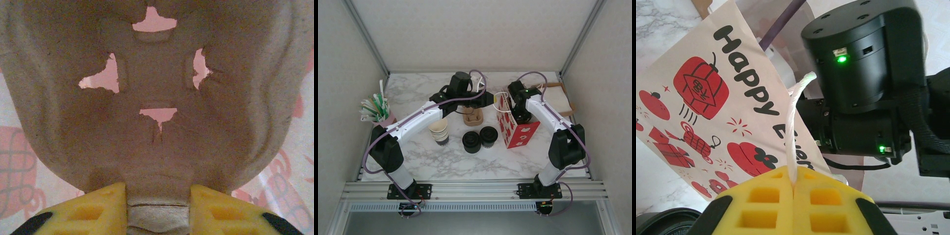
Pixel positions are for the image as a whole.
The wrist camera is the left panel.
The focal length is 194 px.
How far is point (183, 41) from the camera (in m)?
0.096
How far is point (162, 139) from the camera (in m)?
0.097
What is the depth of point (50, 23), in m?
0.070
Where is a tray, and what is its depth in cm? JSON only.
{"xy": [147, 147], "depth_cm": 9.4}
